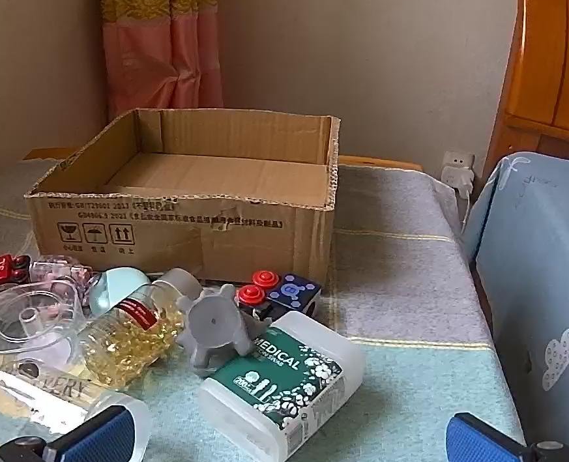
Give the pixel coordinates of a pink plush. This image doesn't seem to have a pink plush in it.
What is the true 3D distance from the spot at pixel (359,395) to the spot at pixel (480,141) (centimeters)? Roughly 113.1 centimeters.
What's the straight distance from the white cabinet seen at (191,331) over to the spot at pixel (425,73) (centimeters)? This photo doesn't show any white cabinet.
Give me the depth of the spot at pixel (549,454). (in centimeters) Roughly 7.8 centimeters.
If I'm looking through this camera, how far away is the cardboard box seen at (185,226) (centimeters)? Roughly 36.6 centimeters.
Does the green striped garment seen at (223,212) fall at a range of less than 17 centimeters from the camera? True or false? There isn't a green striped garment in this view.
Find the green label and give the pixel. (283,395)
